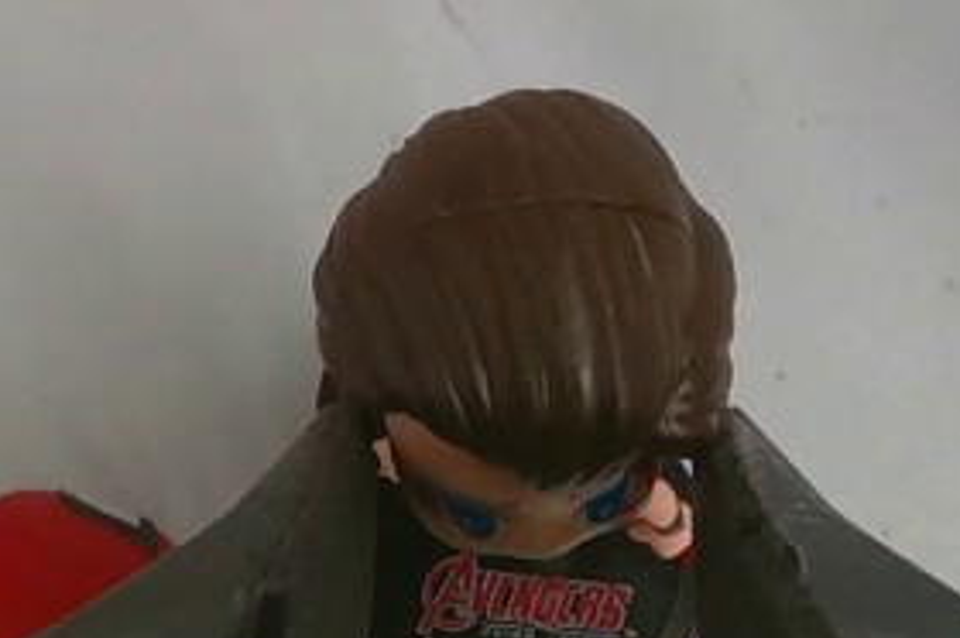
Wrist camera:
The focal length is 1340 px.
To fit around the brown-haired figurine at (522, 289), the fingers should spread 4.2 cm.
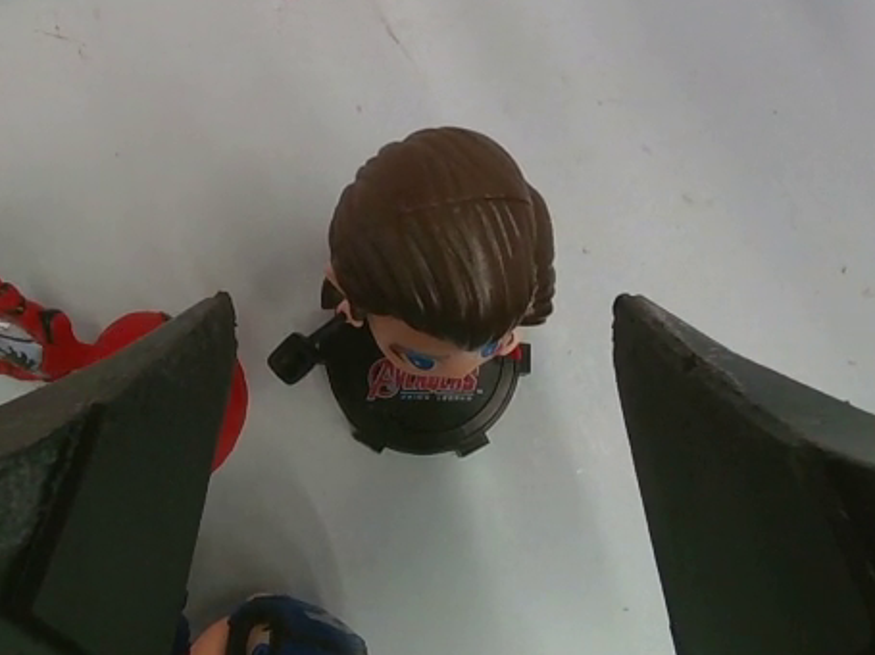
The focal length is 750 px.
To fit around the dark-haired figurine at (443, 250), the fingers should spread 3.7 cm.
